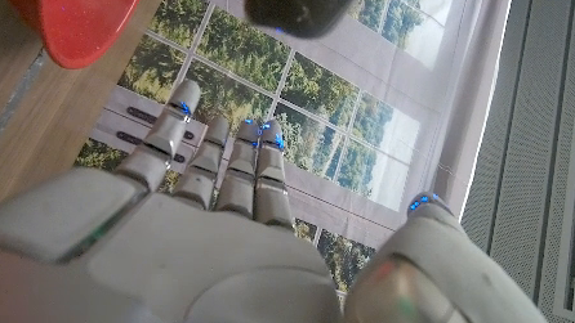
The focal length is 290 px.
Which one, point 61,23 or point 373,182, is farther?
point 373,182

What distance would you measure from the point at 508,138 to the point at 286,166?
4.458 feet

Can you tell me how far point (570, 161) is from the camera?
3.987 ft

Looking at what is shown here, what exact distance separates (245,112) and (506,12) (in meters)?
0.90

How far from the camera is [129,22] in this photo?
0.44 meters

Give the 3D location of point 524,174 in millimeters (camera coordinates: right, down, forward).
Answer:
(1068, 51, 1335)

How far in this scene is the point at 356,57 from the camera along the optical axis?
71.5cm

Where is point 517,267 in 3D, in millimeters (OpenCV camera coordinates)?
(940, 396, 1226)

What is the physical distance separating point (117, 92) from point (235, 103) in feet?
0.72

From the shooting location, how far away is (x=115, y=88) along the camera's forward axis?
0.52 metres

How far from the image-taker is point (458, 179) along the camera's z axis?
790mm

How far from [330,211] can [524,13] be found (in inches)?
70.99

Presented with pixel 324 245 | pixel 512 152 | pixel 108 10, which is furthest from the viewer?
pixel 512 152

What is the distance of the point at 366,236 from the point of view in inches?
28.22

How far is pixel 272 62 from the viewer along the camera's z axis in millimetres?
637

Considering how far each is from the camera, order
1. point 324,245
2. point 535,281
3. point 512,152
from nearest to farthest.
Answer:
point 324,245
point 535,281
point 512,152

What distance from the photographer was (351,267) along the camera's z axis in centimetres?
70.2

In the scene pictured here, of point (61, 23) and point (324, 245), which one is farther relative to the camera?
point (324, 245)

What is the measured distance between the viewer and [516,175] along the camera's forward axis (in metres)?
1.36

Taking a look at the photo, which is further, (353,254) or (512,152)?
(512,152)

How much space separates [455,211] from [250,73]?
24.61 inches

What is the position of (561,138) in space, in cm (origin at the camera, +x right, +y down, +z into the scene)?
(117.8, -9.5, 126.8)

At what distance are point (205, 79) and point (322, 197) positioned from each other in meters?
0.35
